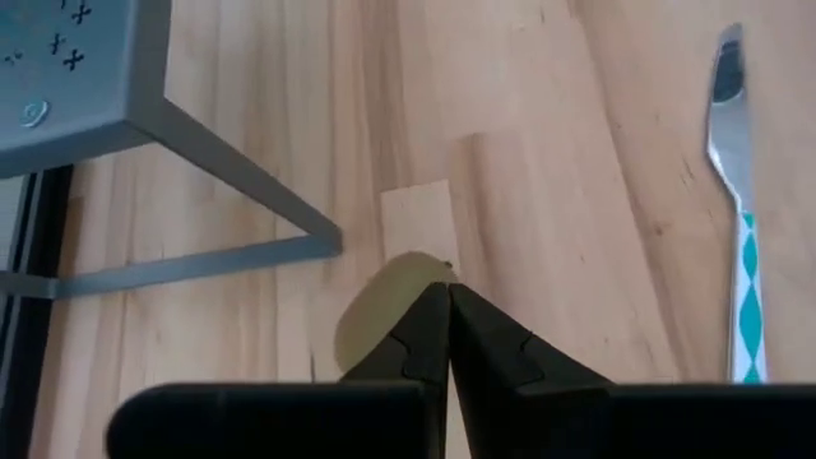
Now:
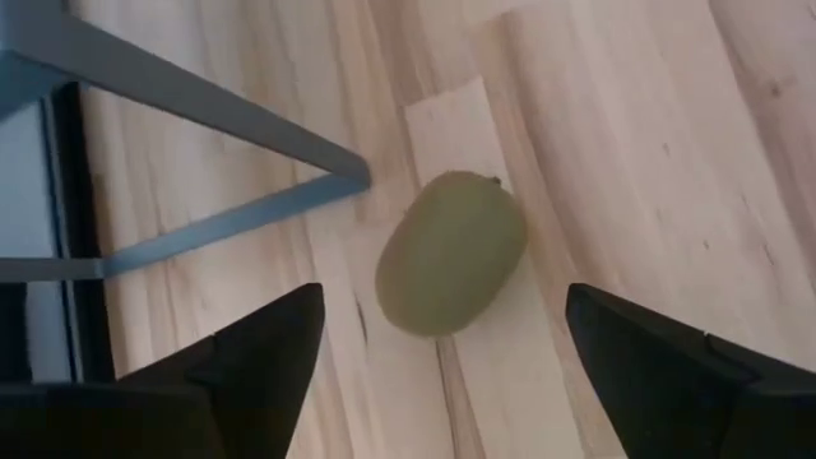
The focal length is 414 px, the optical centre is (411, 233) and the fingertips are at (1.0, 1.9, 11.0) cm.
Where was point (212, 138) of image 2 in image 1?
[204, 182]
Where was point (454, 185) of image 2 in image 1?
[413, 264]
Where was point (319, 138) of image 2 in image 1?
[304, 203]
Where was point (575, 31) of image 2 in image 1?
[524, 159]
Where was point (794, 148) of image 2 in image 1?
[669, 274]
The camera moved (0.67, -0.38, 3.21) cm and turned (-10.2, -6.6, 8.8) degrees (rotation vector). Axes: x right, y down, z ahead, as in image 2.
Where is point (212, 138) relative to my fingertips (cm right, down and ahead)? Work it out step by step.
Match in image 1: (204, 182)
Lens distortion: small
With the camera's turn undone = (204, 182) rotated by (10.2, 6.6, -8.8) degrees = (245, 138)
Parallax in x = 245 - 212 = 33 px
Pixels from centre = 245 - 411 = -166 px
Depth = (focal length * move right - pixels from centre * move ahead) / parallax = (414 * 0.67 - (-166) * 3.21) / 33 = (277.38 - (-532.86)) / 33 = 810.24 / 33 = 24.6 cm
Right of the camera = (x - centre x) * depth / focal length = (212 - 411) * 24.6 / 414 = -11.8 cm
Down from the camera = (y - centre y) * depth / focal length = (138 - 233) * 24.6 / 414 = -5.6 cm
Offset = (right, down, depth) - fingertips = (-11.8, -5.6, 24.6) - (1.0, 1.9, 11.0) = (-12.8, -7.5, 13.6) cm
Between the fingers? no
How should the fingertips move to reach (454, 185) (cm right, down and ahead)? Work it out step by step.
Match in image 1: (413, 264)
Lens distortion: small
With the camera's turn undone = (413, 264) rotated by (10.2, 6.6, -8.8) degrees = (460, 186)
Parallax in x = 460 - 454 = 6 px, too small to triangulate
Estimated depth: about 16.1 cm
Right of the camera = (x - centre x) * depth / focal length = (454 - 411) * 16.1 / 414 = 1.7 cm
Down from the camera = (y - centre y) * depth / focal length = (185 - 233) * 16.1 / 414 = -1.9 cm
Offset = (right, down, depth) - fingertips = (1.7, -1.9, 16.1) - (1.0, 1.9, 11.0) = (0.7, -3.8, 5.1) cm
Between the fingers? no
